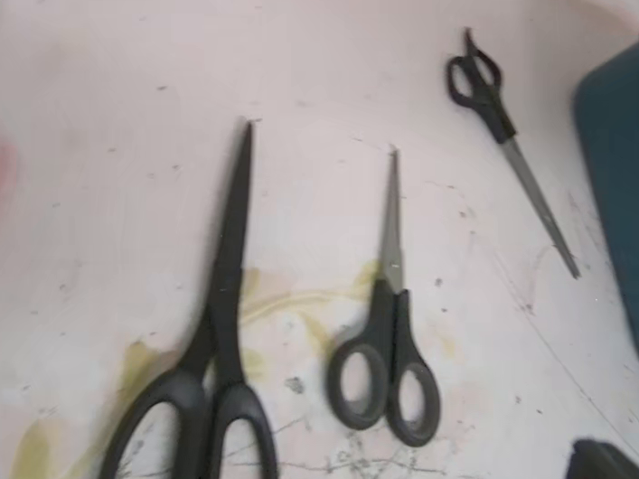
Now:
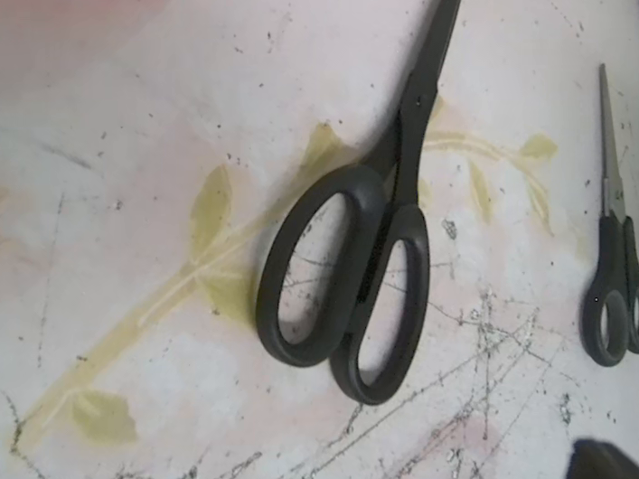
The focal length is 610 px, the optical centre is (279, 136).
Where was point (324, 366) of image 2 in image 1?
out of view
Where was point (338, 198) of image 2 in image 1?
[161, 406]
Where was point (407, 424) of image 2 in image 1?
out of view
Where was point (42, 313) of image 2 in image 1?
out of view
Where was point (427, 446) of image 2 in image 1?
out of view
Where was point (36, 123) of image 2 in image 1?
out of view
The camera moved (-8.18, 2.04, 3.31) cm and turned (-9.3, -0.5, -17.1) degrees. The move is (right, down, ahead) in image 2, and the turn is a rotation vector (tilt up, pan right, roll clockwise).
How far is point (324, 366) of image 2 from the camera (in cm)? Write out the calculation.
In image 1: out of view, so can't triangulate
Depth ≈ 20.2 cm
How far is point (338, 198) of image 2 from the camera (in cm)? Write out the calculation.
In image 1: (161, 406)
Lens distortion: small, but non-square pixels can throw off triangulation
Depth ≈ 21.0 cm
